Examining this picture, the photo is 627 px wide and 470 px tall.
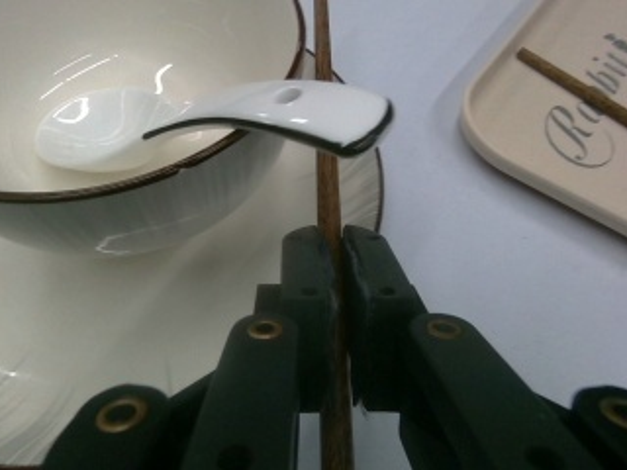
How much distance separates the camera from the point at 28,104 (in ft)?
0.46

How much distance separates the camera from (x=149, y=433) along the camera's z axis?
50 millimetres

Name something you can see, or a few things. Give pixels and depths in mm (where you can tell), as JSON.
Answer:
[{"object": "spoon", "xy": [265, 108], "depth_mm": 87}, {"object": "chopstick", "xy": [328, 196]}]

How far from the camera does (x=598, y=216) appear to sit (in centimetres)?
17.1

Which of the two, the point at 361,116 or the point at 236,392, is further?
the point at 361,116

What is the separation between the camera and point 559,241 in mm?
173

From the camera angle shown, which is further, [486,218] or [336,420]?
[486,218]

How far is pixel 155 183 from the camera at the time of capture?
0.285 ft

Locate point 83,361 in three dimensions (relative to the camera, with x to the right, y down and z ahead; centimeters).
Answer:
(-7.3, 4.0, 13.0)

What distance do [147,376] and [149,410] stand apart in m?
0.08

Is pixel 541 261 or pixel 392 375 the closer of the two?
pixel 392 375

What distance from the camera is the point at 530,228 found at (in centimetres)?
17.5

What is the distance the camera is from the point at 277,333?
0.07m

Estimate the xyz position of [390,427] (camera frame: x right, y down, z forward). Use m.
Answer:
(0.024, 0.060, 0.132)

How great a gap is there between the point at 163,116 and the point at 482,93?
148 millimetres

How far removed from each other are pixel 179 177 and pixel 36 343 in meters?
0.09

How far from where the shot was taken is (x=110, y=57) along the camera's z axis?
0.496 ft

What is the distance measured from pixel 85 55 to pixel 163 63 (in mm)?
28
